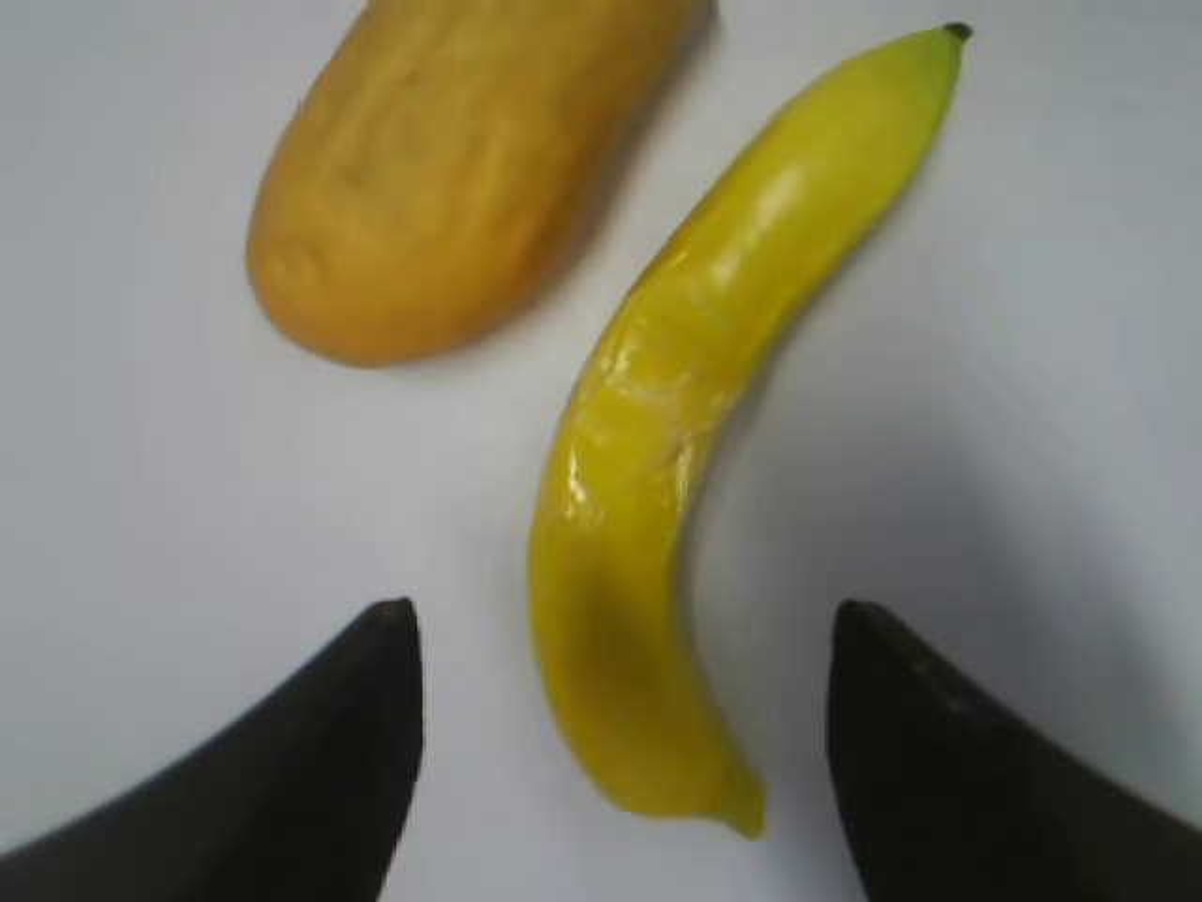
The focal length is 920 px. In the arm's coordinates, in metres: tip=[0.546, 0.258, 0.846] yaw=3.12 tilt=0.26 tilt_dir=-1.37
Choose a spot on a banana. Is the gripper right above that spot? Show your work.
Banana: pixel (658, 451)
Going straight down, the gripper lands at: (637, 554)
Offset right in the picture ≈ 0.004 m
Offset up in the picture ≈ 0.020 m
Picture right, in the arm's axes = (cos(yaw), sin(yaw)) = (cos(3.12), sin(3.12)) = (-1.000, 0.022)
Picture up, in the arm's axes = (-sin(yaw), cos(yaw)) = (-0.022, -1.000)
Move = offset right × picture right + offset up × picture up = 0.004 × (-1.000, 0.022) + 0.020 × (-0.022, -1.000) = (-0.004, -0.020) m
Target = tip + move = (0.546, 0.258) + (-0.004, -0.020) = (0.542, 0.238) m
Distance to move = √((-0.004)² + (-0.020)²) = 0.02040 m
Lined up (within 0.02 m)? 0.02040 ≥ 0.02, so no
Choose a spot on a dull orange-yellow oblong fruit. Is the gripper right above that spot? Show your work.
Dull orange-yellow oblong fruit: pixel (451, 170)
Going straight down, the gripper lands at: (637, 554)
Offset right in the picture ≈ -0.034 m
Offset up in the picture ≈ 0.071 m
Picture right, in the arm's axes = (cos(yaw), sin(yaw)) = (cos(3.12), sin(3.12)) = (-1.000, 0.022)
Picture up, in the arm's axes = (-sin(yaw), cos(yaw)) = (-0.022, -1.000)
Move = offset right × picture right + offset up × picture up = -0.034 × (-1.000, 0.022) + 0.071 × (-0.022, -1.000) = (0.032, -0.072) m
Target = tip + move = (0.546, 0.258) + (0.032, -0.072) = (0.578, 0.186) m
Distance to move = √(0.032² + (-0.072)²) = 0.079 m
Lined up (within 0.02 m)? 0.079 ≥ 0.02, so no
